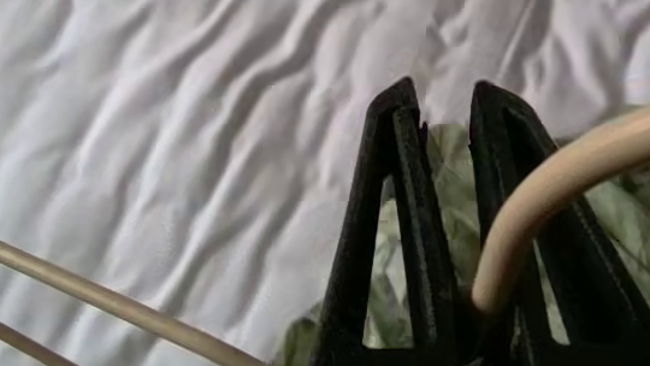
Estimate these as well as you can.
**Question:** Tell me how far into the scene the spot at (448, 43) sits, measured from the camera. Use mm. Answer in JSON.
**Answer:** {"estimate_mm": 552}

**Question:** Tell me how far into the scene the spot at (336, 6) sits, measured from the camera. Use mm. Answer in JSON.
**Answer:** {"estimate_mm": 585}

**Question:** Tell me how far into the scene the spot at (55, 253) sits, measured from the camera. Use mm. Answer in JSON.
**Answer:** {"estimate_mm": 626}

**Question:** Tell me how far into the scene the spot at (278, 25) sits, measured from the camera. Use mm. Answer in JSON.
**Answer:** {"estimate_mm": 599}

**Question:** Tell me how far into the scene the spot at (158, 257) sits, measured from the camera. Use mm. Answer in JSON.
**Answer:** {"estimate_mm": 600}

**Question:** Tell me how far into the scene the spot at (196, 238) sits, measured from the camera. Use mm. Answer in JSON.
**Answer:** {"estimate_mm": 592}

